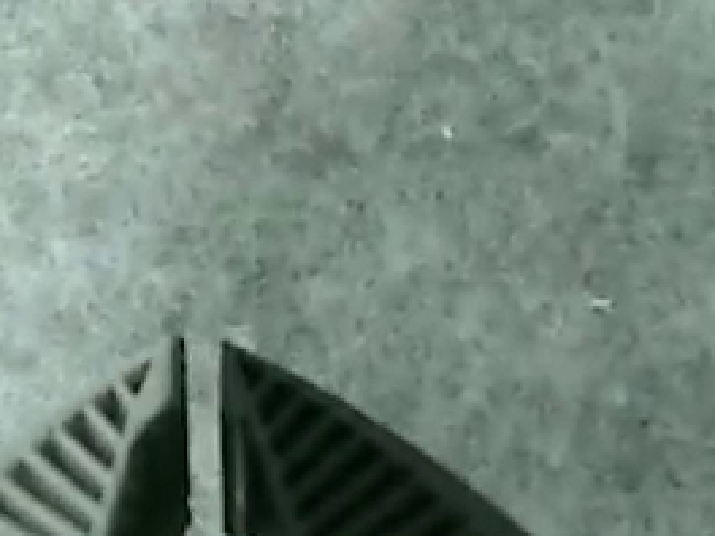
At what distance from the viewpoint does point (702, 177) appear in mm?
137

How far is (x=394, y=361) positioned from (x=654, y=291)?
30 millimetres

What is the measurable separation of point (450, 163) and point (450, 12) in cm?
1.7

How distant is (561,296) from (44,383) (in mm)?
59

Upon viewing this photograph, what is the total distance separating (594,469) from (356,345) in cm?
3.0

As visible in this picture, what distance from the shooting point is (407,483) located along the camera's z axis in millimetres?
101

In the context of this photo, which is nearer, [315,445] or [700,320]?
[315,445]

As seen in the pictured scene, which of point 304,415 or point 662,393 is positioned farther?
point 662,393

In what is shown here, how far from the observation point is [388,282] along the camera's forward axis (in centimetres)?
13.9

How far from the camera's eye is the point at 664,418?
0.139m

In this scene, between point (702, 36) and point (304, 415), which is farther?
point (702, 36)

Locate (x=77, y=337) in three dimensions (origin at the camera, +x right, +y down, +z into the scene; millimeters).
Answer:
(-31, 8, 138)

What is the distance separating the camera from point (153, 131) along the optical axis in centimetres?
13.7

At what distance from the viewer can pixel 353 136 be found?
138 millimetres

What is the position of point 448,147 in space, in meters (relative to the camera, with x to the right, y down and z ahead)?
(0.010, -0.014, 0.138)

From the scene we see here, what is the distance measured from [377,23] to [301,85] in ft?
0.036

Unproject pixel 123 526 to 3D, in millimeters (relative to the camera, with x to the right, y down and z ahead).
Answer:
(-18, 20, 96)

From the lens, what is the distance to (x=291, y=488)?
0.336 feet

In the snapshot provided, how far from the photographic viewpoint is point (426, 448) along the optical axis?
0.140 m

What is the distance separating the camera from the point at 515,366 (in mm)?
139

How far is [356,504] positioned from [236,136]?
0.171 feet
